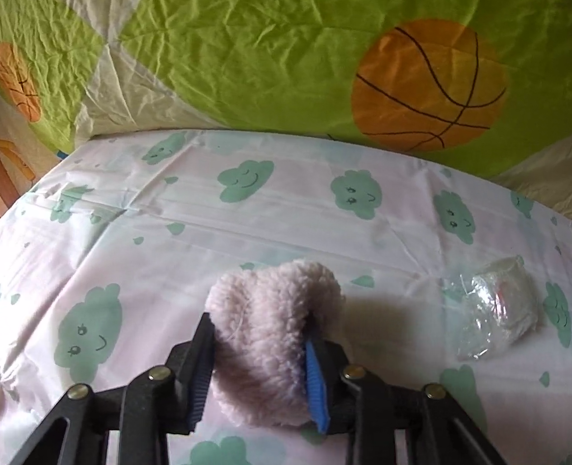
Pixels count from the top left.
ok so the point at (244, 93) and the point at (98, 369), which one is further away from the camera in this shot The point at (244, 93).
Along the viewing direction, how far away is the point at (218, 116)? [centimetres] 27.1 centimetres.
What is the depth value of the point at (108, 308)? [centimetres] 13.8 centimetres.
Along the optical axis, what's the offset from the point at (196, 266) to the point at (166, 96)? [centimetres] 8.9 centimetres.
If I'm looking through this camera, how far away is the point at (150, 53)? [centimetres] 21.1 centimetres.
